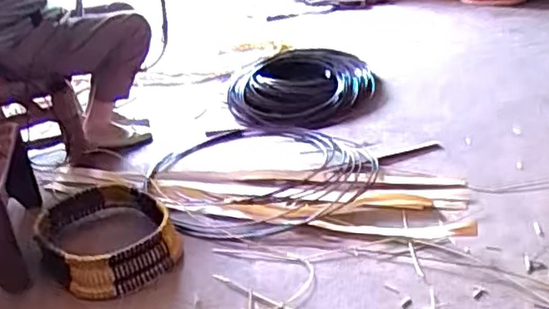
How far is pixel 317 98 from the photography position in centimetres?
230.2

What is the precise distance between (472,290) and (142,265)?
73.8cm

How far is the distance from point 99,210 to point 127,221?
95mm

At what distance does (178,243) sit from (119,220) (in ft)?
1.057

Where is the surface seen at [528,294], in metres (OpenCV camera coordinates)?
(0.531, 0.292, 1.286)

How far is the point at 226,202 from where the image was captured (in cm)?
171.8

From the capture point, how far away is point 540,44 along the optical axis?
2578 millimetres

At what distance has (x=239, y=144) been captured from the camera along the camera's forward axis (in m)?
2.029

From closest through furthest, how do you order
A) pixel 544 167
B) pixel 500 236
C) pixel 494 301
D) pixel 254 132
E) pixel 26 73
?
pixel 494 301
pixel 500 236
pixel 544 167
pixel 26 73
pixel 254 132

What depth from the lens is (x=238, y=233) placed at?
161.8cm

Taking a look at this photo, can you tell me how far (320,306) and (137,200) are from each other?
66.6 cm

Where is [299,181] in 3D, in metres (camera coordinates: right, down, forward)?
(0.073, 0.077, 1.779)

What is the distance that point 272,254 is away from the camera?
1530 mm

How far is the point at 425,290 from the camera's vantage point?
1.305 m

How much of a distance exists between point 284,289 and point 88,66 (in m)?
1.046

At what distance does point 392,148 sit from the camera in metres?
1.970

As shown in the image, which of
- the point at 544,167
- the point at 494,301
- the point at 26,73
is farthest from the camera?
the point at 26,73

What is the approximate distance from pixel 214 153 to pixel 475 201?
0.858m

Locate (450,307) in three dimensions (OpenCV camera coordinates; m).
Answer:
(0.359, 0.312, 1.261)

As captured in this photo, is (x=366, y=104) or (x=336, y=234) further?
(x=366, y=104)

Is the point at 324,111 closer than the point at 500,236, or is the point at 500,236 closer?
the point at 500,236

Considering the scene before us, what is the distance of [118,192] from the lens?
1768mm
